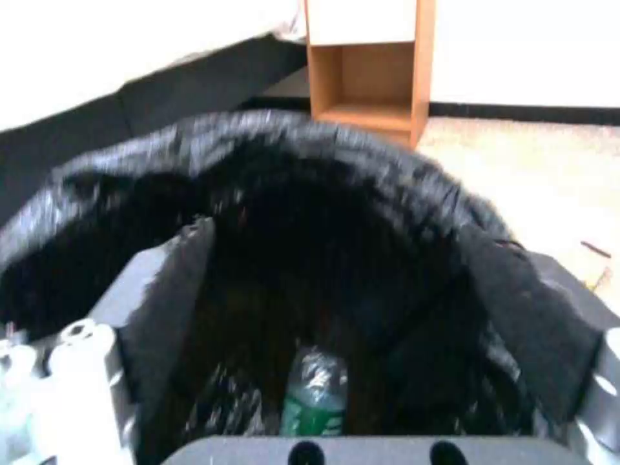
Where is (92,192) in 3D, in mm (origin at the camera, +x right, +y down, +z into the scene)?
(-109, -16, 156)

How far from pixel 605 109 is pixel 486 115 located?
0.355 m

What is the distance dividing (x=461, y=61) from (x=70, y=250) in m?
1.382

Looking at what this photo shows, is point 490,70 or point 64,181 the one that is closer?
point 64,181

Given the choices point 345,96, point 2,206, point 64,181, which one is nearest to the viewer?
point 64,181

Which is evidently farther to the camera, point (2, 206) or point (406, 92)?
point (406, 92)

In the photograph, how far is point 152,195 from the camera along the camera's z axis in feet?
0.586

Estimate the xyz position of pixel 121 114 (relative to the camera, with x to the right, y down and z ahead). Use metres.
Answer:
(-0.393, -0.188, 0.649)

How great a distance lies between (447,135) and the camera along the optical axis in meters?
1.187

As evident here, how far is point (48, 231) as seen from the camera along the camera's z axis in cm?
14.0

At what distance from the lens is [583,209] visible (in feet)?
2.565

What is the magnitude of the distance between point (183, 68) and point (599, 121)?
136.0cm

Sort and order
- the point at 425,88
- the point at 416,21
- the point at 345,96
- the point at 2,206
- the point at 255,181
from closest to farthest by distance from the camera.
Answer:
1. the point at 255,181
2. the point at 2,206
3. the point at 416,21
4. the point at 425,88
5. the point at 345,96

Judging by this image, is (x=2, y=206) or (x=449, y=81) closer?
(x=2, y=206)

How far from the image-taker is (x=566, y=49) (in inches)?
41.90

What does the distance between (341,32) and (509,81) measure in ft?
2.160

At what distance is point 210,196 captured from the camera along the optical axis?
0.638ft

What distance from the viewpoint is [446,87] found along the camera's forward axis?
1275 mm

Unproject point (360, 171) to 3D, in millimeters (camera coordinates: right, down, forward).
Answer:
(30, -28, 184)

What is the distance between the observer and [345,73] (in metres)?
1.381

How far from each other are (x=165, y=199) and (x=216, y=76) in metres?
0.800

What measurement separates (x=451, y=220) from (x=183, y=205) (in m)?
0.156

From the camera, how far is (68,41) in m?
0.508
